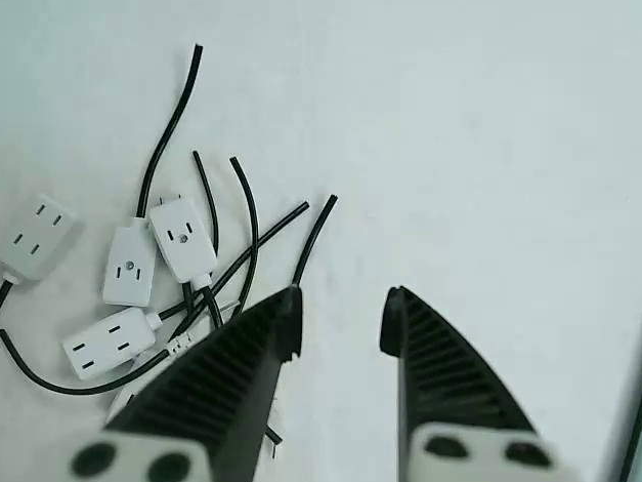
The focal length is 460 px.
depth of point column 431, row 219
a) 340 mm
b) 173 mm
a) 340 mm
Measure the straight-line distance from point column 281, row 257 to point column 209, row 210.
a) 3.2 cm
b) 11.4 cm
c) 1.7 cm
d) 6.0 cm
d) 6.0 cm
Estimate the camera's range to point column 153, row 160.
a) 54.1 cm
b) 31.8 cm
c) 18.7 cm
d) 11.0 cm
b) 31.8 cm
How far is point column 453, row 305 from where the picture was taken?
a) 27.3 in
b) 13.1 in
b) 13.1 in
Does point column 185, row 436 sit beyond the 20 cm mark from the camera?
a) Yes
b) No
b) No
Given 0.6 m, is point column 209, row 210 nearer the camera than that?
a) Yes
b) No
a) Yes
